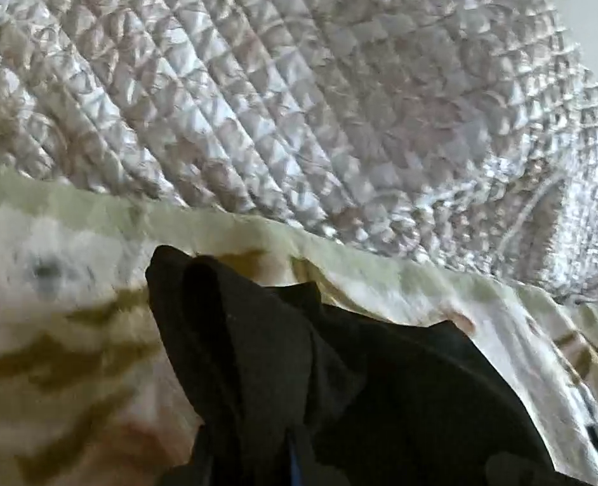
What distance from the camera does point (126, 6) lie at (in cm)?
31.5

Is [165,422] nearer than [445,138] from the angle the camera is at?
Yes

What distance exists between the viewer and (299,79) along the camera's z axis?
1.363ft

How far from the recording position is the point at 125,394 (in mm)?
197

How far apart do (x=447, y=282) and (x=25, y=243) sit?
48.8cm

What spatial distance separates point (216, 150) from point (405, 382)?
0.311m

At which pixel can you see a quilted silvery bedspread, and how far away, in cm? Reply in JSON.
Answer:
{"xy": [254, 61], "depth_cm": 39.2}

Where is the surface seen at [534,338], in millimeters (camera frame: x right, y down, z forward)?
(335, 112, 466)

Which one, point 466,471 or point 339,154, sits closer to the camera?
point 466,471

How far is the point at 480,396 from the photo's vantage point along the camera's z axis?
6.91 inches

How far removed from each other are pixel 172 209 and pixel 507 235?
0.525 m

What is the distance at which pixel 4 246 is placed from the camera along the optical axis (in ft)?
0.771

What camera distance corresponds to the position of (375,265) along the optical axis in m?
0.464

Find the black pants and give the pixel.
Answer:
(381, 378)

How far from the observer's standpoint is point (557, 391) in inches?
15.55

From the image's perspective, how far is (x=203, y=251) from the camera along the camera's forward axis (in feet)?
1.135

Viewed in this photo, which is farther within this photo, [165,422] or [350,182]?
[350,182]

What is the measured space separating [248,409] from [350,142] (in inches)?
15.20

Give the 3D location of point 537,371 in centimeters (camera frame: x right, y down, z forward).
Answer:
(31.4, 14.3, 41.7)
